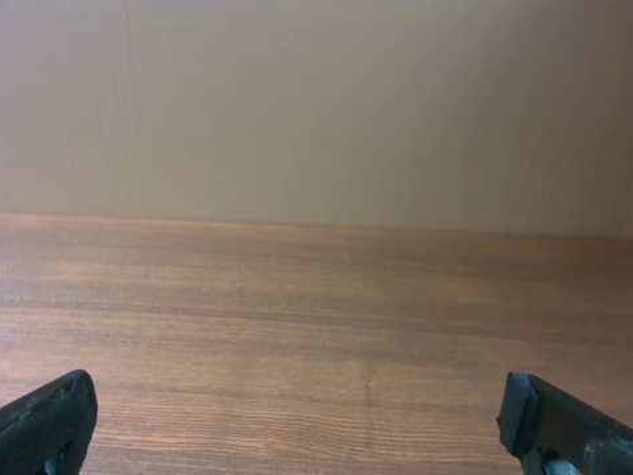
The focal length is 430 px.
Input: Is it the spot at (243,367) or the spot at (408,126) that's closer to the camera? Use a full sentence.
Output: For the spot at (243,367) versus the spot at (408,126), closer to the camera is the spot at (243,367).
Input: Is it the spot at (331,293) or the spot at (418,156) that's closer to the camera? Use a full sentence.
Output: For the spot at (331,293) versus the spot at (418,156), closer to the camera is the spot at (331,293).
Input: Is it the spot at (54,416) or the spot at (185,209) that's closer to the camera? Use a full sentence.
Output: For the spot at (54,416) versus the spot at (185,209), closer to the camera is the spot at (54,416).
Input: Is it more than 42 cm from the camera to the spot at (243,124)?
Output: Yes
Input: Give the 3D distance separating the spot at (185,209) and the spot at (243,367). Use a full sentence.
Output: Going straight from the spot at (185,209) to the spot at (243,367) covers 33.3 cm.
Input: how far is it the spot at (331,293) to the spot at (54,416)
Use a full sentence.
Output: The estimated distance from the spot at (54,416) to the spot at (331,293) is 40.3 cm.
